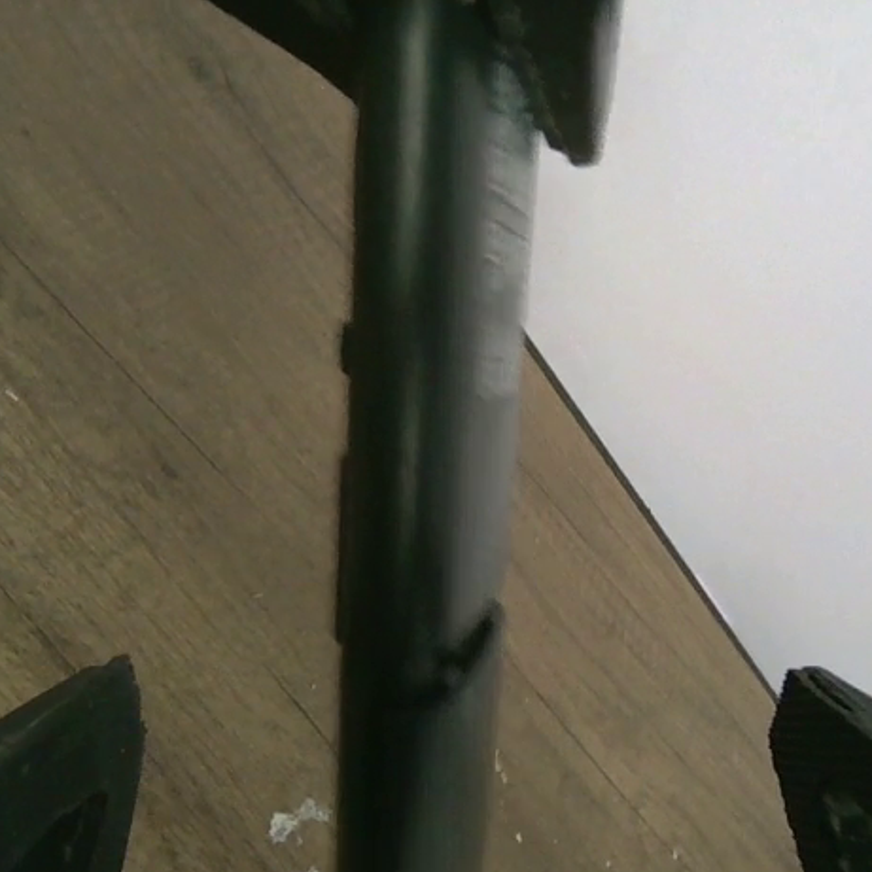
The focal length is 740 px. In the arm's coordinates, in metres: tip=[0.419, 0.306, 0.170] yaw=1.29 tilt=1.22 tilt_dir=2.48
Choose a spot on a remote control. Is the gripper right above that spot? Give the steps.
Remote control: at (426, 466)
Spot straight below the gripper: (481, 712)
Error right in the picture ≈ -0.031 m
Error up in the picture ≈ 0.013 m
Picture right, in the arm's axes = (cos(yaw), sin(yaw)) = (cos(1.29), sin(1.29)) = (0.277, 0.961)
Picture up, in the arm's axes = (-sin(yaw), cos(yaw)) = (-0.961, 0.277)
Move = error right × picture right + error up × picture up = -0.031 × (0.277, 0.961) + 0.013 × (-0.961, 0.277) = (-0.021, -0.026) m
Goal = tip + move = (0.419, 0.306) + (-0.021, -0.026) = (0.398, 0.280) m
Length of the move = √((-0.021)² + (-0.026)²) = 0.033 m
Lined up (within 0.02 m)? 0.033 ≥ 0.02, so no
